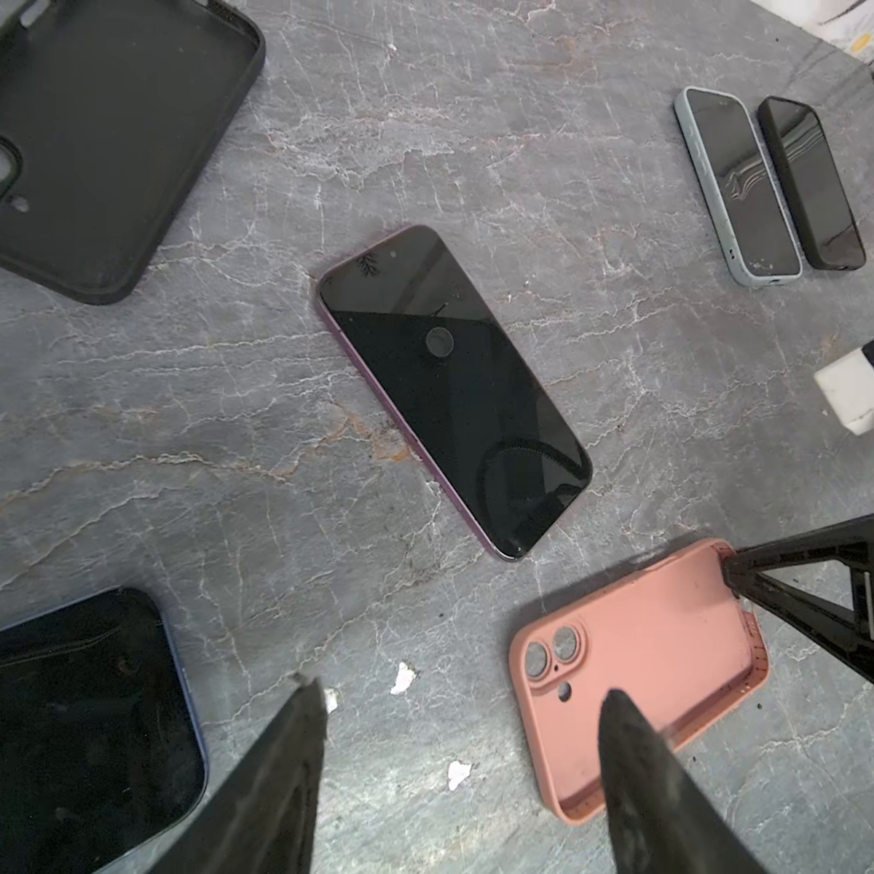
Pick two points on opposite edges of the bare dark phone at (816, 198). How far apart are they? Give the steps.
True size: about 15.3 cm
Endpoints: (781, 98), (841, 269)
Apparent size = sqrt((841 - 781)^2 + (269 - 98)^2) = 181 px
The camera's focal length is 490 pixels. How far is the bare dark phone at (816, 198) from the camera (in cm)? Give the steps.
Distance = focal length * true size / apparent size = 490 * 15.3 / 181 = 41.4 cm
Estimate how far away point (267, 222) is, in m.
0.22
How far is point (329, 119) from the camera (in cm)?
24.2
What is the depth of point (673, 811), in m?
0.07
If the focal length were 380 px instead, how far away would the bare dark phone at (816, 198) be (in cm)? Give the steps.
Distance = focal length * true size / apparent size = 380 * 15.3 / 181 = 32.1 cm
